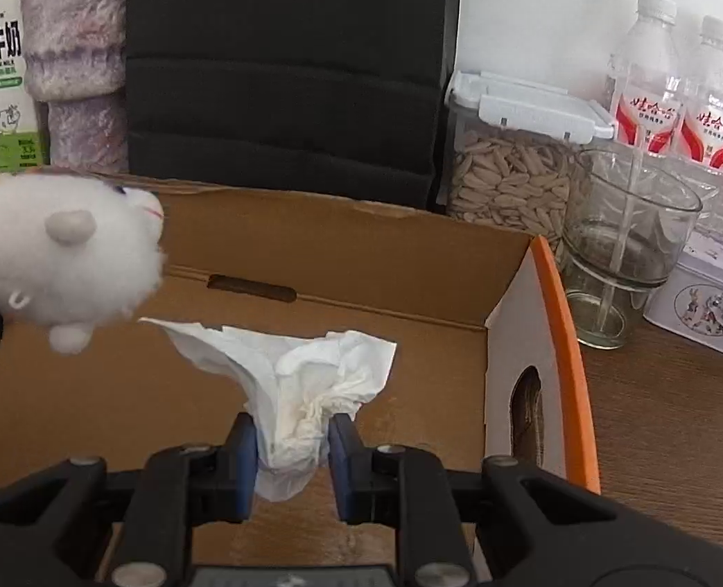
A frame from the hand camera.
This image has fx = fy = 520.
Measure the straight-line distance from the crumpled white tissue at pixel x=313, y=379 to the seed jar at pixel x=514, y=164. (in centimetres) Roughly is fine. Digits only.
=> 25
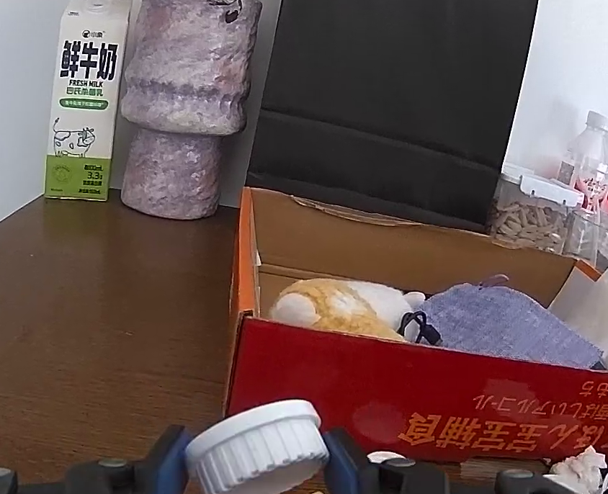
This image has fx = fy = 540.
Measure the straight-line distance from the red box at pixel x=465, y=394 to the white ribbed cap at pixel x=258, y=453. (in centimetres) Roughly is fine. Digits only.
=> 15
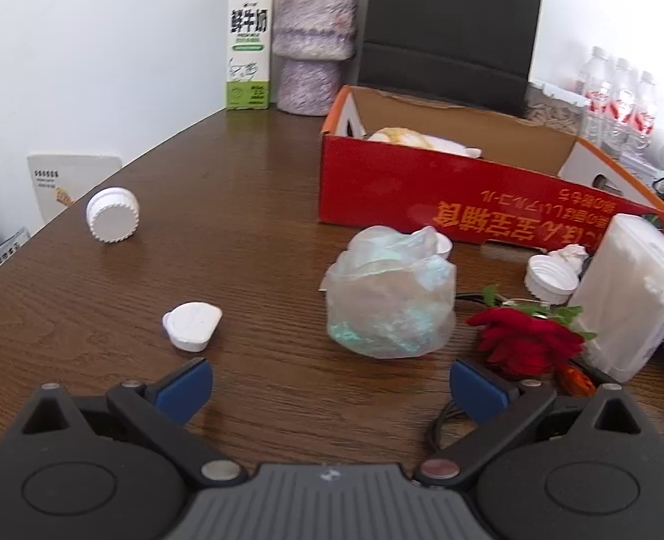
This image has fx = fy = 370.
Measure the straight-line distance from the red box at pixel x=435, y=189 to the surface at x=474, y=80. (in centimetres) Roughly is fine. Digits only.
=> 34
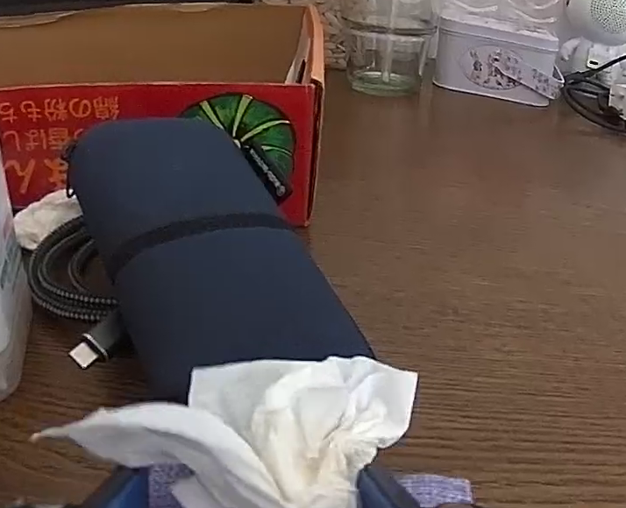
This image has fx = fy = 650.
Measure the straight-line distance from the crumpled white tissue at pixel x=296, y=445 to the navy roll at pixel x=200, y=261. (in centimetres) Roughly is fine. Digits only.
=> 8
